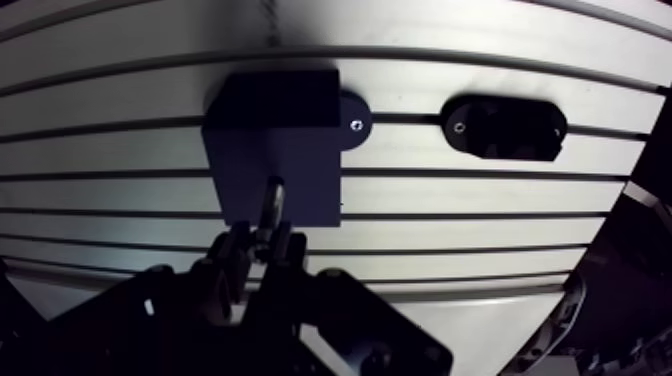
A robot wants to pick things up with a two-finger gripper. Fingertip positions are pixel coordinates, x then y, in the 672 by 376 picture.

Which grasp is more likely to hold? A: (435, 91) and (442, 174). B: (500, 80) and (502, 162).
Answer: B

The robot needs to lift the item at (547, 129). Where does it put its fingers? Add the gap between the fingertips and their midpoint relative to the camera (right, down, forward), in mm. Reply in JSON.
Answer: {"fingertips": [[510, 79], [512, 164]], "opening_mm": 76, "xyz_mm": [132, -54, 255]}

